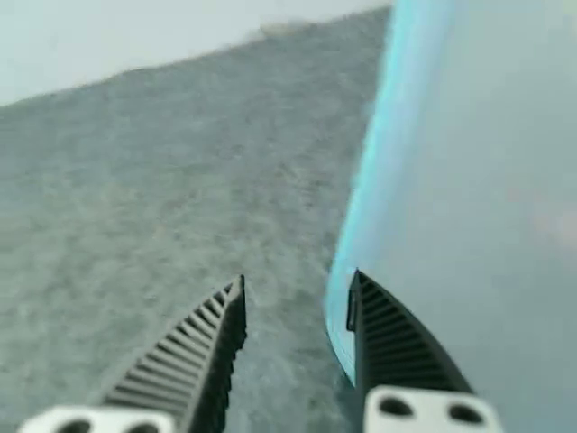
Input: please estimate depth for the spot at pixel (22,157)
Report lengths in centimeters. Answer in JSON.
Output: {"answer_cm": 35.8}
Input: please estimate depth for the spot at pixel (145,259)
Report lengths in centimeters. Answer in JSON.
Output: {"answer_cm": 26.6}
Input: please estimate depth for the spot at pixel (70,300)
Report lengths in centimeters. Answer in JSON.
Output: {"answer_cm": 25.4}
